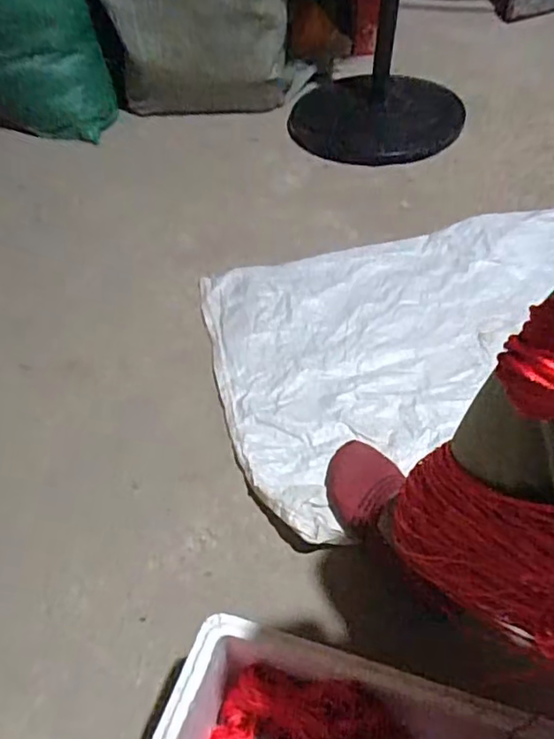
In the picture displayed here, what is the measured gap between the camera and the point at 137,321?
0.991m

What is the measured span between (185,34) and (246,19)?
0.135m

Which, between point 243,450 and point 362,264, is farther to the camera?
point 362,264

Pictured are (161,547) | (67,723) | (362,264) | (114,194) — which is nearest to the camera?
(67,723)

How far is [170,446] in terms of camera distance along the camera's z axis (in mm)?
808

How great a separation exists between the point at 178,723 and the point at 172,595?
0.732 ft

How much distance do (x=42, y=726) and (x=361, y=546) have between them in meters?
0.390

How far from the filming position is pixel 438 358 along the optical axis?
87.8 centimetres

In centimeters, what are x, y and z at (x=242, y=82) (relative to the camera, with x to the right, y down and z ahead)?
(-7.7, -66.2, 146.7)

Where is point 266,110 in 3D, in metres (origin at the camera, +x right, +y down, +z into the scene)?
(-0.022, -0.627, 1.530)

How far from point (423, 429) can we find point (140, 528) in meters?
0.397

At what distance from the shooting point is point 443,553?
0.461m

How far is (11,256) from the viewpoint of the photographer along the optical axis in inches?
44.16

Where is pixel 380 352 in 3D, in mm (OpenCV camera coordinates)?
(163, -17, 902)

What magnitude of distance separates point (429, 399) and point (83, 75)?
1.153m

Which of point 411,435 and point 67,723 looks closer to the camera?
point 67,723

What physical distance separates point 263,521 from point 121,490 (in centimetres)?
19.9

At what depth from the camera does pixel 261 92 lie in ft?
4.919

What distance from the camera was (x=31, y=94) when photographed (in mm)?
1428

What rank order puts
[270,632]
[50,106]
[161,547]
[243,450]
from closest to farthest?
[270,632]
[161,547]
[243,450]
[50,106]

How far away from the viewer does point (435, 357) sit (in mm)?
879

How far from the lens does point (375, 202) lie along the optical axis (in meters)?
1.172

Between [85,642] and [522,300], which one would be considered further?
[522,300]
